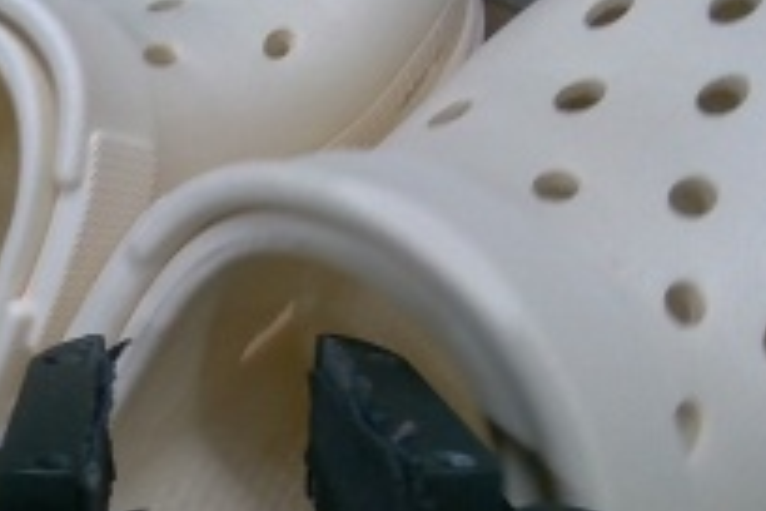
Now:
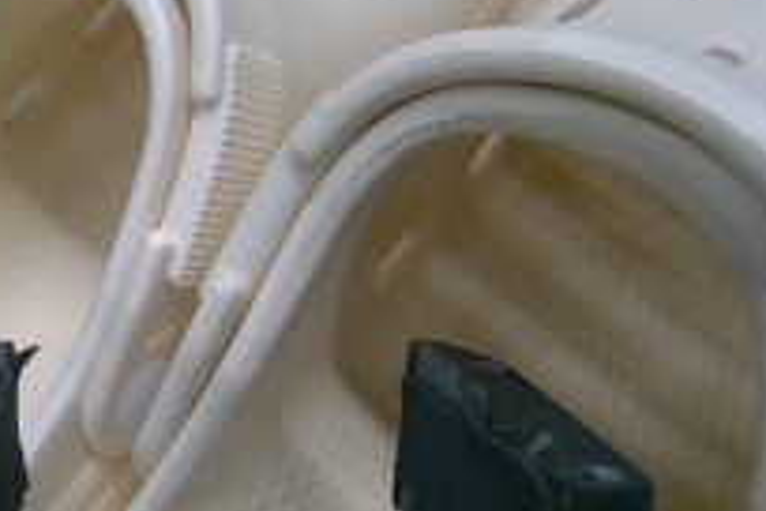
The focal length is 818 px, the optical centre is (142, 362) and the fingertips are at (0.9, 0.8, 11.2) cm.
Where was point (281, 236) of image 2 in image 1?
[122, 322]
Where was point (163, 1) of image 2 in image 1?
[36, 83]
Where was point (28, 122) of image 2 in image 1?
out of view
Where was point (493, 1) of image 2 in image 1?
[398, 85]
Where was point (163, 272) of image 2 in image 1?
[21, 339]
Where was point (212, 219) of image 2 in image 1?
[70, 294]
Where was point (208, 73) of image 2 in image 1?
[69, 158]
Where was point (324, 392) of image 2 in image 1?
[188, 458]
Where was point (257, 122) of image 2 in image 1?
[122, 203]
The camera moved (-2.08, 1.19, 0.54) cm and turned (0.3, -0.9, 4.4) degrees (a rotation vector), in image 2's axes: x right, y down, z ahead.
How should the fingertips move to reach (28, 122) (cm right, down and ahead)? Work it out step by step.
Match in image 1: out of view, so can't triangulate
Depth by eye ≈ 21.7 cm
Right of the camera = (x - centre x) * depth / focal length = (28 - 142) * 21.7 / 818 = -3.0 cm
Down from the camera = (y - centre y) * depth / focal length = (122 - 362) * 21.7 / 818 = -6.4 cm
From the fingertips = (right, down, depth) - fingertips = (-3.0, -6.4, 21.7) - (0.9, 0.8, 11.2) = (-3.9, -7.2, 10.5) cm
Is that point where the fingertips would close? no
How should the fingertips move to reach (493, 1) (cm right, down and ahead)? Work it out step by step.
Match in image 1: (398, 85)
Lens distortion: small
With the camera's turn undone = (398, 85) rotated by (-0.3, 0.9, -4.4) degrees = (390, 69)
Parallax in x = 390 - 493 = -103 px
Pixels from centre = 390 - 142 = 248 px
Depth = (focal length * move right - pixels from centre * move ahead) / parallax = (818 * (-2.08) - 248 * 0.54) / (-103) = (-1701.44 - 133.92) / (-103) = -1835.36 / (-103) = 17.8 cm
Right of the camera = (x - centre x) * depth / focal length = (493 - 142) * 17.8 / 818 = 7.6 cm
Down from the camera = (y - centre y) * depth / focal length = (1 - 362) * 17.8 / 818 = -7.9 cm
From the fingertips = (right, down, depth) - fingertips = (7.6, -7.9, 17.8) - (0.9, 0.8, 11.2) = (6.7, -8.7, 6.6) cm
Is that point where the fingertips would close? no
